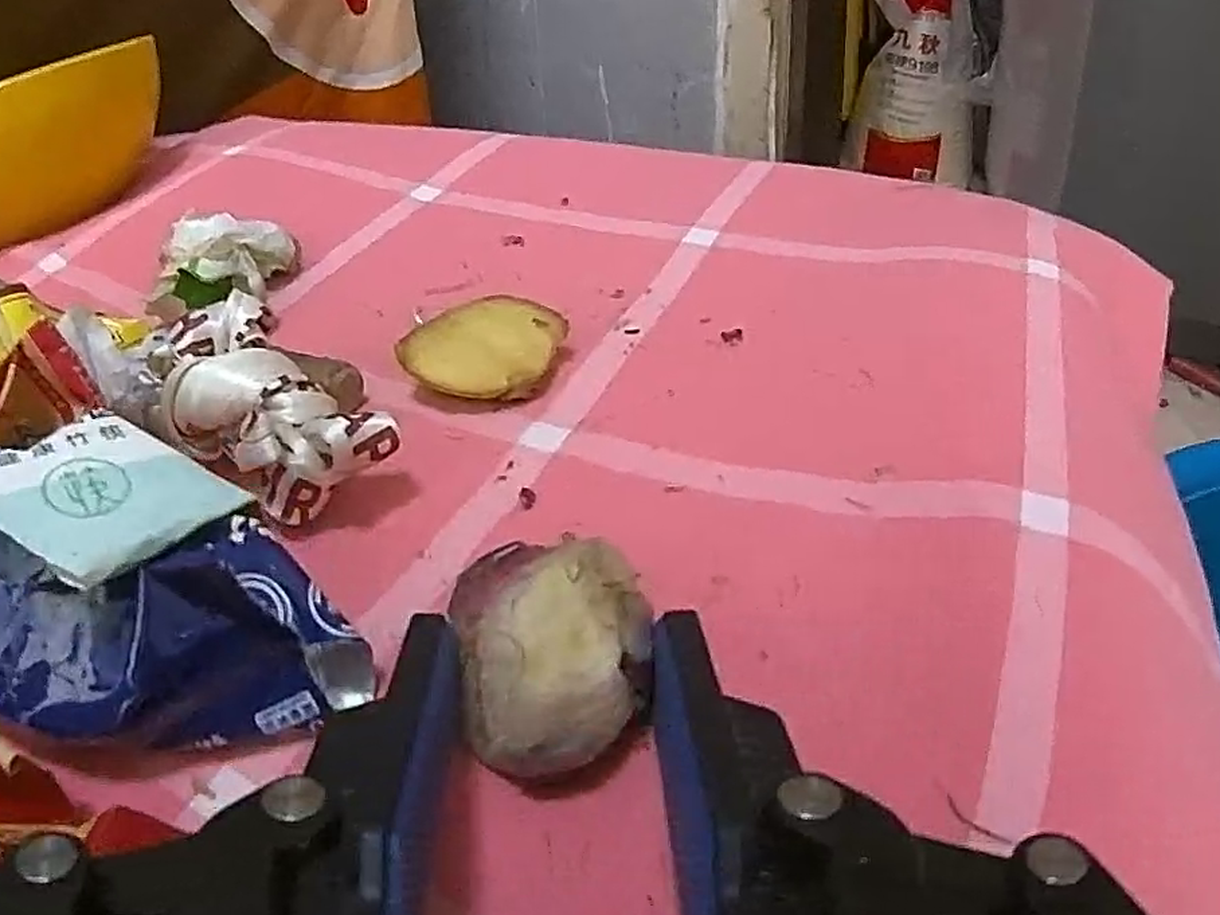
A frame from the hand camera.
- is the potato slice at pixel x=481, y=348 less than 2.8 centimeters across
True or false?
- false
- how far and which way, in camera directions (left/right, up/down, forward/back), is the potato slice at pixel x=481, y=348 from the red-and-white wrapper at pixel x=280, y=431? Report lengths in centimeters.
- right 3.6 centimeters, then up 2.0 centimeters, then forward 3.9 centimeters
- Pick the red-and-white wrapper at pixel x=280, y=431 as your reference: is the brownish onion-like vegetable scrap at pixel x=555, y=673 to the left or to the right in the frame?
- right
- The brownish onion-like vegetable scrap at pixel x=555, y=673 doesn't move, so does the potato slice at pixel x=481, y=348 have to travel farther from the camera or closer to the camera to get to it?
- closer
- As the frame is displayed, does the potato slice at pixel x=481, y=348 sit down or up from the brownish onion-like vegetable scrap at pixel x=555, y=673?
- up
